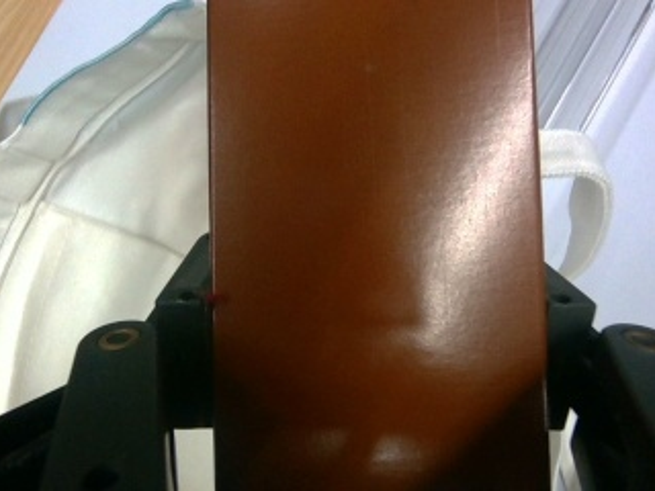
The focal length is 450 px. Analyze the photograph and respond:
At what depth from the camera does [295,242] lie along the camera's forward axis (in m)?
0.075

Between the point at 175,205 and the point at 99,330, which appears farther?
the point at 175,205

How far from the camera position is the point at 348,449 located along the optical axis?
0.074 m

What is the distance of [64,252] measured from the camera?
0.224 meters

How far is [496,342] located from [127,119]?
21.0 centimetres

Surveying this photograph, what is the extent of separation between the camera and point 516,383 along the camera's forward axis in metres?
0.074

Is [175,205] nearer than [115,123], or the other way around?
[115,123]

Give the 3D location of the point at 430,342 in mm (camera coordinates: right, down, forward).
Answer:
(17, 16, 74)

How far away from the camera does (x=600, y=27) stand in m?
0.275

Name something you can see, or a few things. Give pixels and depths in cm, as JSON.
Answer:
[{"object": "cloth bag", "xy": [52, 254], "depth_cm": 22.1}, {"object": "brown box", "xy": [371, 236], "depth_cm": 7.5}]

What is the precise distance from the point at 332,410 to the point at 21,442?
4.8 cm

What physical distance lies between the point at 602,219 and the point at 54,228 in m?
0.245

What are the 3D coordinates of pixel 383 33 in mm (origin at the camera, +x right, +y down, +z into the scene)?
(10, -36, 76)

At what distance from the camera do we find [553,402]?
7.9 cm

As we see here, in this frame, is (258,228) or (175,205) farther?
(175,205)

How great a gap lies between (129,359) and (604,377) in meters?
0.072

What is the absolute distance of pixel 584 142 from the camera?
6.12 inches

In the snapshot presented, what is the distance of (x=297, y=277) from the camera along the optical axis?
0.246 ft
